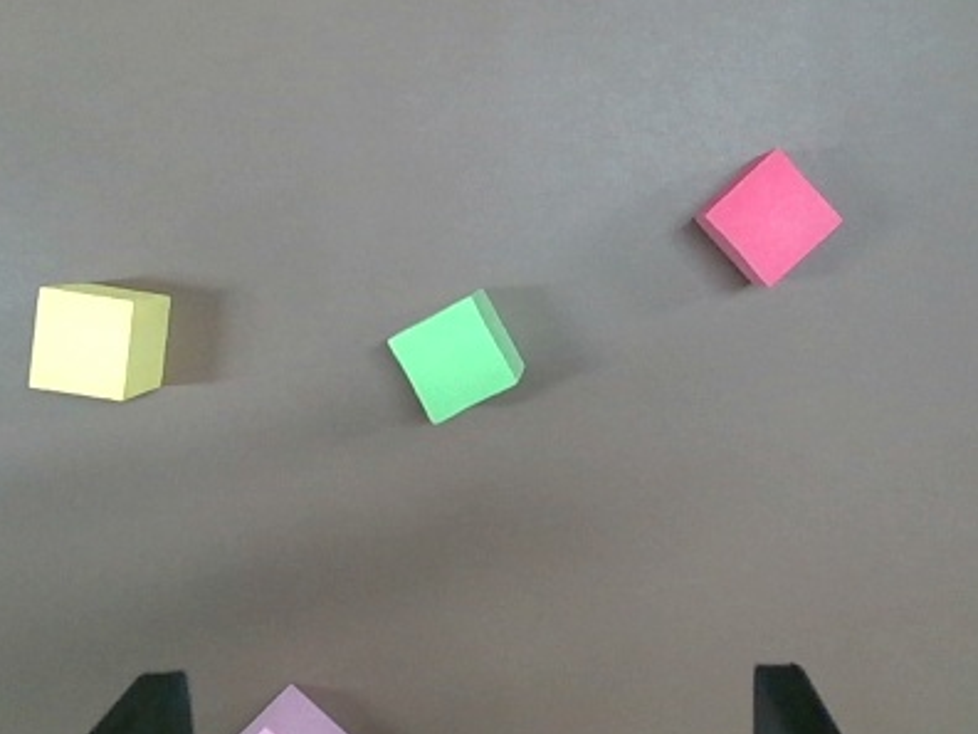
Question: distance from fingertips to the green block at (460, 359)?
A: 14 cm B: 24 cm C: 8 cm D: 42 cm
Answer: D

